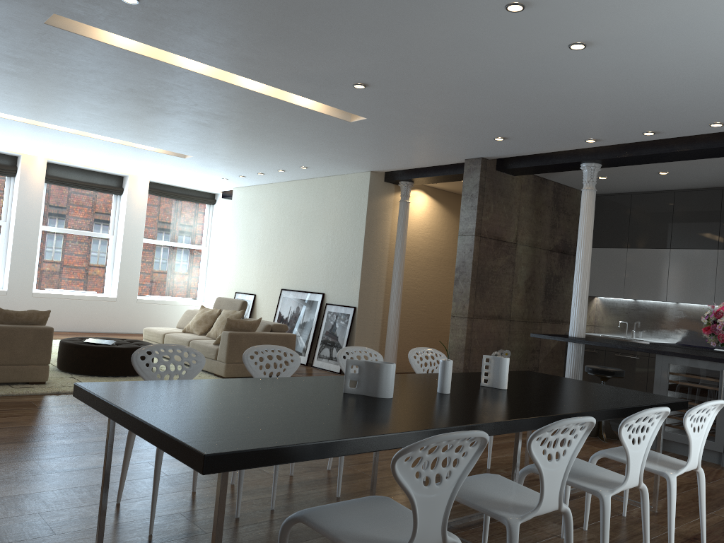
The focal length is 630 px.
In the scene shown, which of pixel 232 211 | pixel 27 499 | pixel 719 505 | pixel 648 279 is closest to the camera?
pixel 27 499

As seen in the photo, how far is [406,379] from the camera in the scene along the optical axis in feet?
12.3

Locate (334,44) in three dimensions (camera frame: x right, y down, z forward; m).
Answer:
(-0.20, -1.65, 4.56)

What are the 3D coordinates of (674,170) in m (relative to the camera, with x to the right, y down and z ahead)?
(3.70, -1.20, 7.43)

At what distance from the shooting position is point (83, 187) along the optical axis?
1158cm

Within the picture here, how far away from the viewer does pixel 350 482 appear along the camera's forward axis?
403 cm

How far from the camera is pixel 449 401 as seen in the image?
3087mm

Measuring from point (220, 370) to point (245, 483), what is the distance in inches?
155

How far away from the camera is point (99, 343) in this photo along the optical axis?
277 inches

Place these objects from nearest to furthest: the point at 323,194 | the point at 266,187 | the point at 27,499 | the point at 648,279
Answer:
1. the point at 27,499
2. the point at 648,279
3. the point at 323,194
4. the point at 266,187

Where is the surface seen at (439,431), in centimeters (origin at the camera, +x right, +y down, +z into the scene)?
(30, 62, 244)

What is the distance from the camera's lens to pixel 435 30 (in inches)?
163

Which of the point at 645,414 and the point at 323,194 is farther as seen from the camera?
the point at 323,194

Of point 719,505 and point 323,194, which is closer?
point 719,505

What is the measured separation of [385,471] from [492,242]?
4198 mm

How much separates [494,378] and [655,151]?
12.8ft

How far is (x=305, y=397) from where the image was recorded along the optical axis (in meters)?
2.84

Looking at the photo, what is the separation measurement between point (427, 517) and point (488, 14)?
3062mm

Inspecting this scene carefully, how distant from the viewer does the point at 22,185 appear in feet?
35.1

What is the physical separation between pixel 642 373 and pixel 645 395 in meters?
4.62

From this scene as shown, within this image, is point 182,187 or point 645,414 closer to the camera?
point 645,414

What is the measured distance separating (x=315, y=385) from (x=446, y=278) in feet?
24.3

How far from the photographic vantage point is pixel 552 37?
410 centimetres
